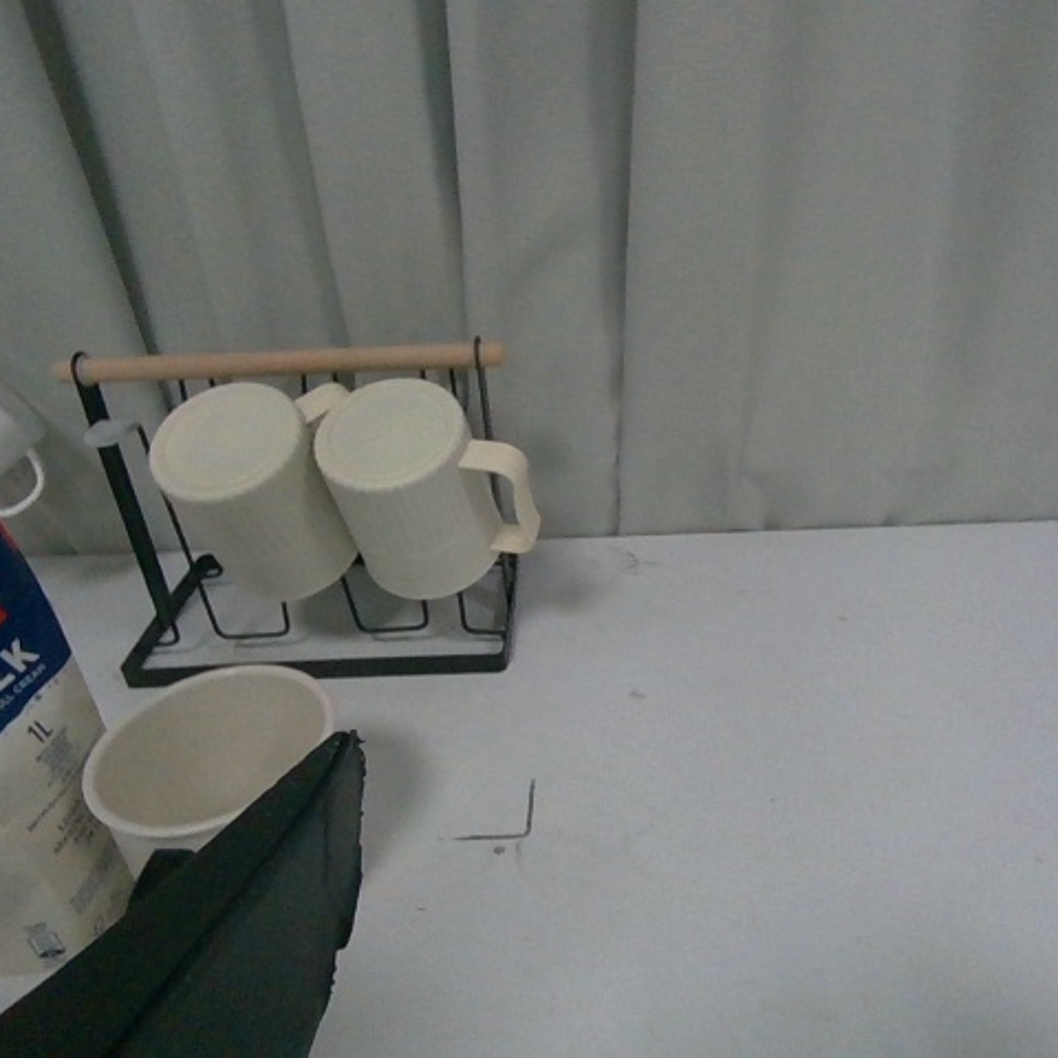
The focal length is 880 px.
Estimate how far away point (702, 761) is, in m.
0.456
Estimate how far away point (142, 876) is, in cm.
31.1
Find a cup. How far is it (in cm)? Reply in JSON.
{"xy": [184, 765], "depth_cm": 38.9}
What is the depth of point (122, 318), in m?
0.528
